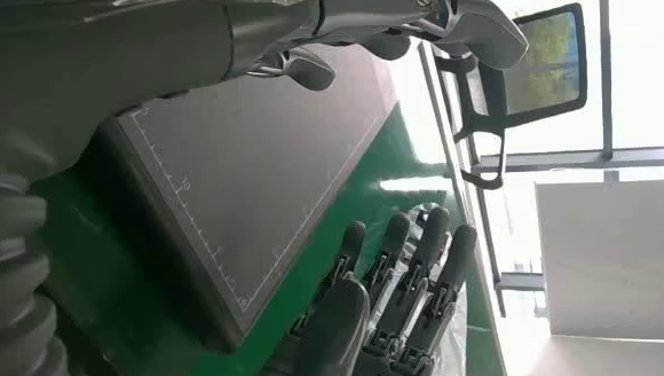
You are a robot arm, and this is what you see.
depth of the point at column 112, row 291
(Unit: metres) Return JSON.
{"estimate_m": 0.33}
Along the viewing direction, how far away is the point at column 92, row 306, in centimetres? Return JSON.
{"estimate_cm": 32}
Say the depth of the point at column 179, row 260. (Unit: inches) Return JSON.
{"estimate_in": 13}
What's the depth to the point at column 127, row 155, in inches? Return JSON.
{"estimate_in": 12}
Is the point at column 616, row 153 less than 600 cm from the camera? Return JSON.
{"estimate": true}
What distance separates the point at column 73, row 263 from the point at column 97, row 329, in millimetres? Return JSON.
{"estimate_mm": 45}
